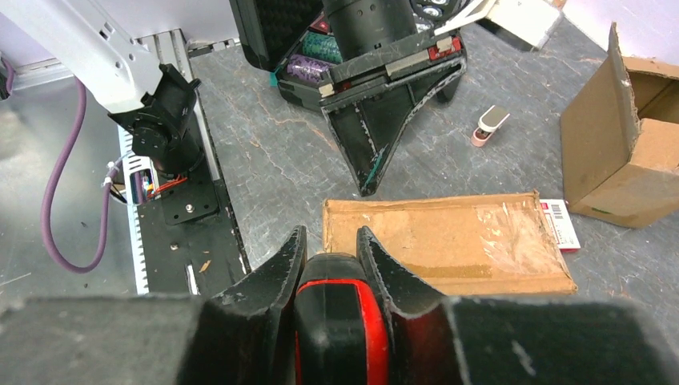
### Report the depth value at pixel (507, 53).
I'd estimate 62.0 centimeters.

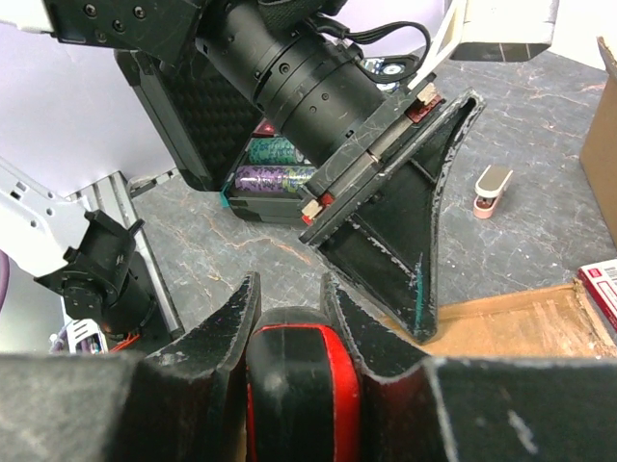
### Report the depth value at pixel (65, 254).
I'd estimate 36.5 centimeters.

